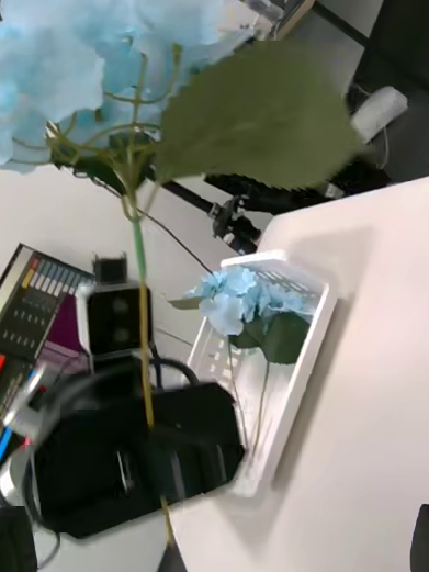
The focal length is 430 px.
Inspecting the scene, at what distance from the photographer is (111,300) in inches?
10.02

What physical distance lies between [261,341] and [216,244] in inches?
70.31

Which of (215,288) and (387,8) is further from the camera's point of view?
(387,8)

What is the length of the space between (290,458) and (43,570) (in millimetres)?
2247

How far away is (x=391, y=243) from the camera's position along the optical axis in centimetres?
60.4

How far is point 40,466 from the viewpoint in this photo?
216 millimetres

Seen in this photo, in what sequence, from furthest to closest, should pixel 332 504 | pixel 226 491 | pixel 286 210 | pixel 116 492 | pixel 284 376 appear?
pixel 286 210 → pixel 284 376 → pixel 226 491 → pixel 332 504 → pixel 116 492

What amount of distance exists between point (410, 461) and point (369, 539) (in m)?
0.096

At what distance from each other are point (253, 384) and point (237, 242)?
1.659 ft

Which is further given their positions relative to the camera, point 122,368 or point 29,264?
point 29,264

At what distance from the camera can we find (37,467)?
0.707ft

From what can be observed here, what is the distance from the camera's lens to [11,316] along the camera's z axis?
6.367ft

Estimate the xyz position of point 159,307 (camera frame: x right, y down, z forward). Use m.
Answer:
(-0.295, 0.120, 2.324)

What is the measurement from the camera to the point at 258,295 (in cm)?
71.7

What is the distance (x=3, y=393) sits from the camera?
1802 millimetres

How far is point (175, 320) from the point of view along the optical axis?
2.354 meters

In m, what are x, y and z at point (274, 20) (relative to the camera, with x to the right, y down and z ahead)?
(0.260, -1.145, 1.899)

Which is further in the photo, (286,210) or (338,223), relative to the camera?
(286,210)

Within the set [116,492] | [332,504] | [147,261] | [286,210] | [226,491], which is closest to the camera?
[116,492]

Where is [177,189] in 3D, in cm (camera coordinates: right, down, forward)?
(-10.0, -25.9, 117.6)

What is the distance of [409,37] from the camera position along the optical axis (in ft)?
7.418

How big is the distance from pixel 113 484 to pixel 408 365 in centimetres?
38.0

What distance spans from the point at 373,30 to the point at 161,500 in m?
3.144
